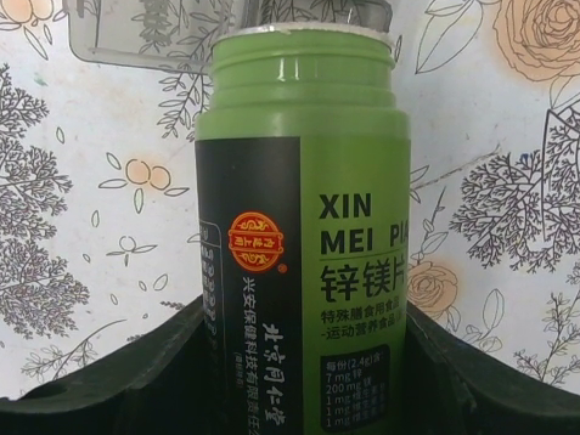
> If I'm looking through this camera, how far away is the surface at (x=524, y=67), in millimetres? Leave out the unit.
148
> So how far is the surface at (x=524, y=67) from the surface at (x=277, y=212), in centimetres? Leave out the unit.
10.5
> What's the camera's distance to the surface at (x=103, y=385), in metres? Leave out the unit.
0.077
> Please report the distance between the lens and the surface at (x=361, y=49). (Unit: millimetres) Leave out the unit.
94
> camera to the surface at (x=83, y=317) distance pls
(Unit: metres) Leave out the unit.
0.208
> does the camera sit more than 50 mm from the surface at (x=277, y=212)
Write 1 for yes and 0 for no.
1
